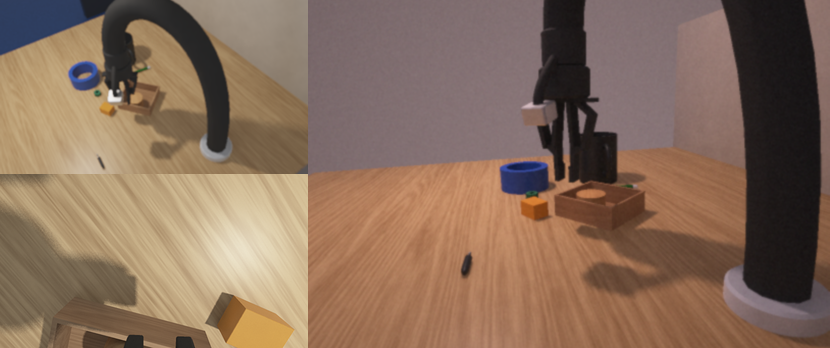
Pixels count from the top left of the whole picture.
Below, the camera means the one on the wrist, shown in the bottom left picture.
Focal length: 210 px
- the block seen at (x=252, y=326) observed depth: 15 cm.
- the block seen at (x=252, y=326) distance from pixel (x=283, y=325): 2 cm.
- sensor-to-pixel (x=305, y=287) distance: 17 cm.
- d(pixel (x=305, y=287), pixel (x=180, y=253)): 10 cm.
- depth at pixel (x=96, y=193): 16 cm.
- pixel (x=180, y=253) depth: 17 cm.
